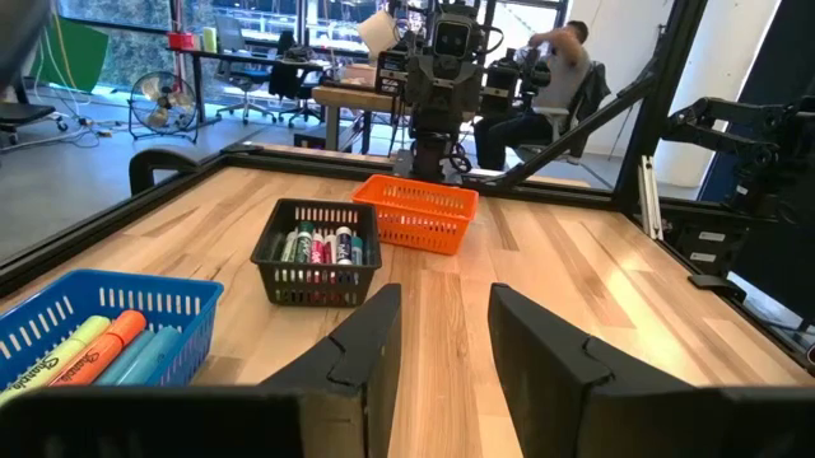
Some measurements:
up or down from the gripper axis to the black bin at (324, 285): down
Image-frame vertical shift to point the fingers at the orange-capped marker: down
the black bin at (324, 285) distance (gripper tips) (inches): 11.0
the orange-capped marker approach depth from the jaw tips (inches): 4.2
